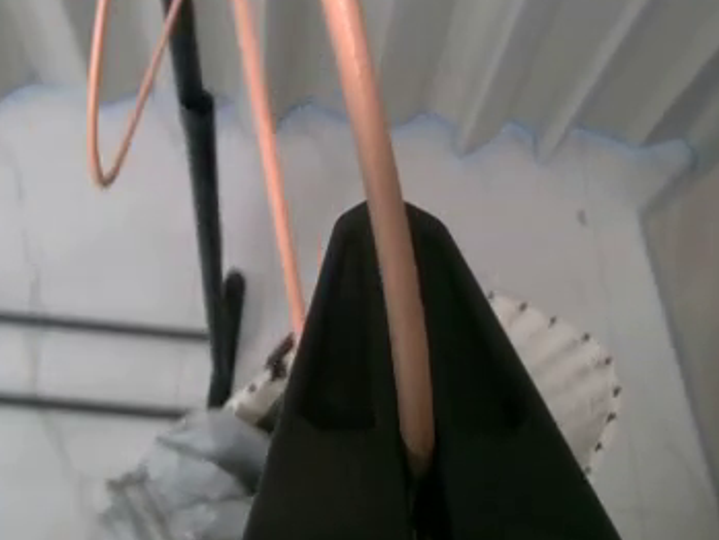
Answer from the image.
the spot at pixel <485, 66> distance to camera (m): 1.25
d(the spot at pixel <713, 446>, the spot at pixel <509, 36>) (m): 0.83
nearest to cam (the spot at pixel <165, 99>|the spot at pixel <509, 36>): spot at pixel <509, 36>
the spot at pixel <305, 163> / the spot at pixel <165, 99> distance (m): 0.34
Euclidean distance the spot at pixel <485, 66> to the spot at pixel <207, 536> (m): 0.98
measured depth of the spot at pixel <66, 291> (m): 1.19
depth offset the spot at pixel <713, 446> relative to the spot at pixel <207, 536> (m): 0.63
the spot at pixel <305, 163> depth (from camera) (m): 1.40
